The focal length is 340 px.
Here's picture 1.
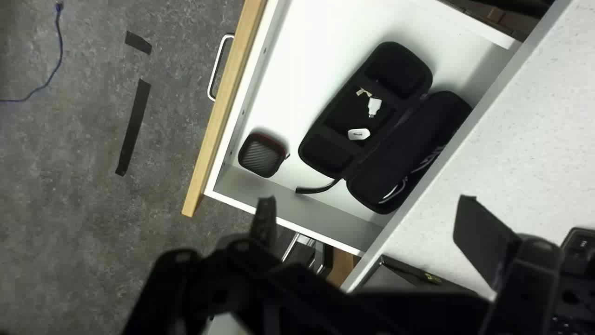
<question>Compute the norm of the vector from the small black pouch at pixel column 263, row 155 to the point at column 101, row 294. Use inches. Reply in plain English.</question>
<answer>In the real scene, the small black pouch at pixel column 263, row 155 and the point at column 101, row 294 are separated by 72.1 inches, point to point.</answer>
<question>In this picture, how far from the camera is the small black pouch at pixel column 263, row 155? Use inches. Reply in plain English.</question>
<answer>The small black pouch at pixel column 263, row 155 is at a depth of 23.4 inches.</answer>
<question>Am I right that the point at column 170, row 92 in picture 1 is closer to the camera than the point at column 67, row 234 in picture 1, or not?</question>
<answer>yes</answer>
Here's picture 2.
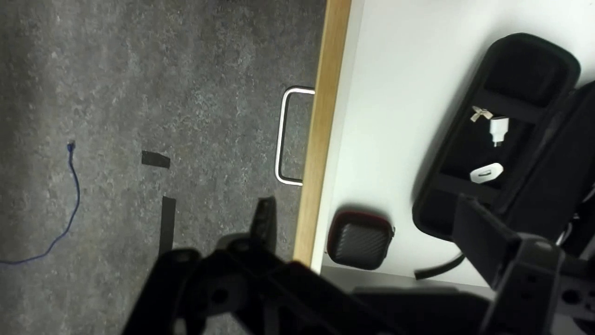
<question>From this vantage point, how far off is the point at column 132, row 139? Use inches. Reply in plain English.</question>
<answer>In this image, the depth of the point at column 132, row 139 is roughly 45.8 inches.</answer>
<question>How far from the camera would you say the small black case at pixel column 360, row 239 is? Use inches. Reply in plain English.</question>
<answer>The camera is separated from the small black case at pixel column 360, row 239 by 16.7 inches.</answer>
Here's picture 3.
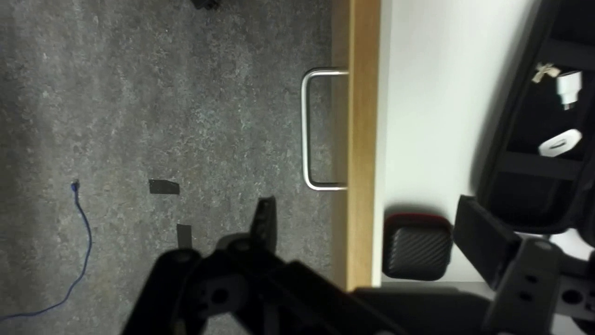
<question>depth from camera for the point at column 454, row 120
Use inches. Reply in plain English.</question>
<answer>The distance from the camera to the point at column 454, row 120 is 13.2 inches.</answer>
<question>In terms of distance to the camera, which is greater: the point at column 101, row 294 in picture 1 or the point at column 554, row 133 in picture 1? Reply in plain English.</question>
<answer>In terms of distance to the camera, between the point at column 101, row 294 in picture 1 and the point at column 554, row 133 in picture 1 the larger belongs to the point at column 101, row 294 in picture 1.</answer>
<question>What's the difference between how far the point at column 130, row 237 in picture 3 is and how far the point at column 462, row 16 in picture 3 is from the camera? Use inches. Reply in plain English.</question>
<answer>The point at column 130, row 237 in picture 3 is farther from the camera than the point at column 462, row 16 in picture 3 by 34.0 inches.</answer>
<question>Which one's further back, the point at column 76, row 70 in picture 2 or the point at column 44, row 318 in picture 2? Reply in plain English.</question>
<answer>Out of the point at column 76, row 70 in picture 2 and the point at column 44, row 318 in picture 2, the one further from the camera is the point at column 44, row 318 in picture 2.</answer>
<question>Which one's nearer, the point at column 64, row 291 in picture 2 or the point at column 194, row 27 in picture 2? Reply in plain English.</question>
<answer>Between the point at column 194, row 27 in picture 2 and the point at column 64, row 291 in picture 2, the nearer to the camera turns out to be the point at column 194, row 27 in picture 2.</answer>
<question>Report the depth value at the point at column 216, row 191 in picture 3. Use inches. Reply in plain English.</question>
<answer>Relative to the camera, the point at column 216, row 191 in picture 3 sits at a depth of 44.1 inches.</answer>
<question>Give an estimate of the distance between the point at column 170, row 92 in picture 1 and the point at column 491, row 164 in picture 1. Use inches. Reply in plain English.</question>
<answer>The point at column 170, row 92 in picture 1 and the point at column 491, row 164 in picture 1 are 47.9 inches apart.</answer>
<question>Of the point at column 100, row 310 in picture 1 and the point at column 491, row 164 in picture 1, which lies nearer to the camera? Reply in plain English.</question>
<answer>The point at column 100, row 310 in picture 1 and the point at column 491, row 164 in picture 1 differ in depth, and the closer of them is the point at column 491, row 164 in picture 1.</answer>
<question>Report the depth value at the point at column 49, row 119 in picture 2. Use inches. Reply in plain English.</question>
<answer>The depth of the point at column 49, row 119 in picture 2 is 45.5 inches.</answer>
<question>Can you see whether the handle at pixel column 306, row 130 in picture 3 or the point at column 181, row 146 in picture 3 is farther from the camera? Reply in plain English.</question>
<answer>Comparing the handle at pixel column 306, row 130 in picture 3 with the point at column 181, row 146 in picture 3, the object at greater depth is the point at column 181, row 146 in picture 3.</answer>
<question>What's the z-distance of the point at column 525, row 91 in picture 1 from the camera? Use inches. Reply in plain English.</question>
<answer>The scene depth at the point at column 525, row 91 in picture 1 is 14.6 inches.</answer>
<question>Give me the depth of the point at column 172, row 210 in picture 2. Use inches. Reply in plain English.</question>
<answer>The depth of the point at column 172, row 210 in picture 2 is 48.5 inches.</answer>
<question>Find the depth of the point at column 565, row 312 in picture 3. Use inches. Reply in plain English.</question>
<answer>The range from the camera to the point at column 565, row 312 in picture 3 is 4.5 inches.</answer>
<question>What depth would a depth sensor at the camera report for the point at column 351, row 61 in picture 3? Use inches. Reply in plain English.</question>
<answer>Relative to the camera, the point at column 351, row 61 in picture 3 sits at a depth of 8.5 inches.</answer>
